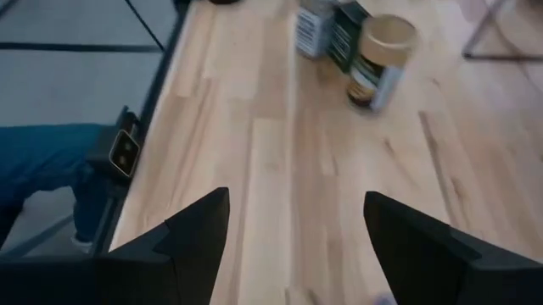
**Checking: how far is the surface at x=521, y=100 from my camera right now (millimetres)?**
383 mm.

**In terms of distance from the camera, does the surface at x=126, y=152 exceed the surface at x=120, y=72?**
nope

**what's the real distance the surface at x=355, y=197 to the surface at x=521, y=100
Measure in millimetres.**
I get 293 mm.

**How distant is the surface at x=19, y=100 from the surface at x=126, y=152 (millimetres)?**
My estimate is 1832 mm.

